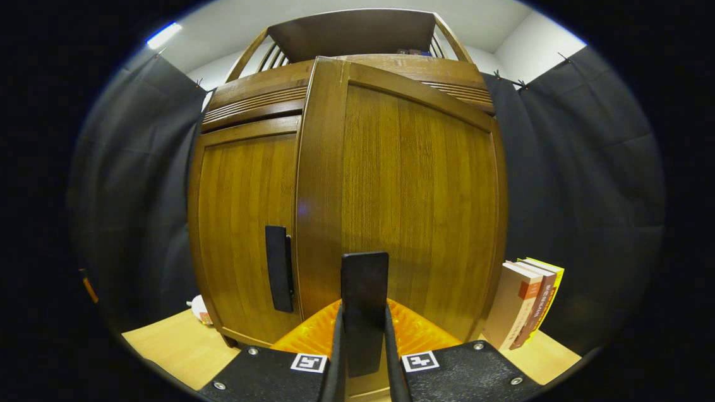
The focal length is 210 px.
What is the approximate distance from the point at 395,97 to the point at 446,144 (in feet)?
0.199

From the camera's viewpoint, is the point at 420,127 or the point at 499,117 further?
the point at 499,117

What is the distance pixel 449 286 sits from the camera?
154 mm

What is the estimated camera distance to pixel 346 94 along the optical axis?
0.126 m

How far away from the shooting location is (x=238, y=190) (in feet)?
0.579

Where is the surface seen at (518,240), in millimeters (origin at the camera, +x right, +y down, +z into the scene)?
(427, 115, 403)

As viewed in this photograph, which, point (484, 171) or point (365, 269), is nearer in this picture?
point (365, 269)

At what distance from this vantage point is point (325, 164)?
12.1cm

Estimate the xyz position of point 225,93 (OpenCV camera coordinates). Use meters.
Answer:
(-0.171, -0.159, 0.184)

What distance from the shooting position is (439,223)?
5.94 inches

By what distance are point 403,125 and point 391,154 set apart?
30 millimetres

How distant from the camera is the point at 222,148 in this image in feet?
0.595

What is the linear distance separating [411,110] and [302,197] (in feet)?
0.373

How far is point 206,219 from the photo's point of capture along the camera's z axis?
0.182 m

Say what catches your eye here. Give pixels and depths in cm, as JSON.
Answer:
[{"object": "cabinet", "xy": [399, 183], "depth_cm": 14.1}]

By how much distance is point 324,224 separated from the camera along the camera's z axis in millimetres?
121

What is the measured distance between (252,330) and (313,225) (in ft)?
0.642

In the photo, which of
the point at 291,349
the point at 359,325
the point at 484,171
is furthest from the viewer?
the point at 484,171
